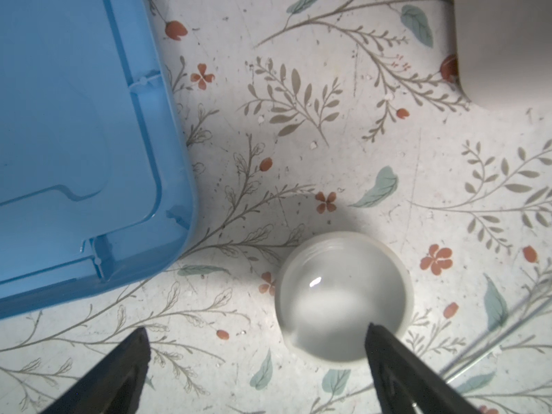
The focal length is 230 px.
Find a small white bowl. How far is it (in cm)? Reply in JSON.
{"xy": [344, 283], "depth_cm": 13.1}
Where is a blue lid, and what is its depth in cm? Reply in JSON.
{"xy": [49, 71], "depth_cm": 12.5}
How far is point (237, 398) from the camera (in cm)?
14.6
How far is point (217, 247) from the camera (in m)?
0.136
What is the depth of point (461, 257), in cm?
12.8
